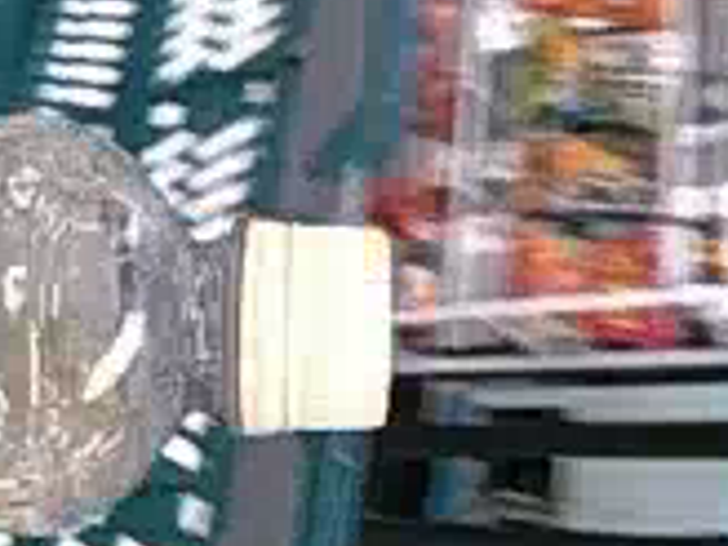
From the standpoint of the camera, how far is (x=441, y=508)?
7.026ft

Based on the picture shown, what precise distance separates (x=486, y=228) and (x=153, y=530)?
3.837ft

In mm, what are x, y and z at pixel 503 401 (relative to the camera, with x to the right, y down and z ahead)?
(292, 277, 2099)

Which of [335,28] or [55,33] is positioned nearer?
[335,28]

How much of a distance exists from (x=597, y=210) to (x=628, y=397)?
80.3 centimetres

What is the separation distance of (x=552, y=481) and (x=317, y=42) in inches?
75.05

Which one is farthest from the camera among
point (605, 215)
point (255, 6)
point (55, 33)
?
point (605, 215)

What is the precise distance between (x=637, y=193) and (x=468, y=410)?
0.702 m

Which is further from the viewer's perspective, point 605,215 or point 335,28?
point 605,215

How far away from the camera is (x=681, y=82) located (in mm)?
1262

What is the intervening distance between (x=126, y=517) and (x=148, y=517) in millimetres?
13

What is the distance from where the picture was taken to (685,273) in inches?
46.89

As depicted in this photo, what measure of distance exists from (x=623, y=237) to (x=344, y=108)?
114.8 cm

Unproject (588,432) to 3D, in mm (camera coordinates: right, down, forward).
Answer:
(292, 213, 1308)

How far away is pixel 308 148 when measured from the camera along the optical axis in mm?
363

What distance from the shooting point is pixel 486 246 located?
1.463 meters

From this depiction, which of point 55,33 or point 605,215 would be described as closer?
point 55,33

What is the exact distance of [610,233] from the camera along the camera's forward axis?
1452 millimetres

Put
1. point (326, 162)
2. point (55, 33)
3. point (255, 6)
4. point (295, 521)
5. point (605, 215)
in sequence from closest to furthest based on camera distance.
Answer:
point (295, 521), point (326, 162), point (255, 6), point (55, 33), point (605, 215)

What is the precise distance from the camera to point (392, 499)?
2.065 metres

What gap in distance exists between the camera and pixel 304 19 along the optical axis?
1.279 ft

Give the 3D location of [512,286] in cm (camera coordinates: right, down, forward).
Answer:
(20.7, 2.0, 140.9)

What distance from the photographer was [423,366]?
5.151 ft
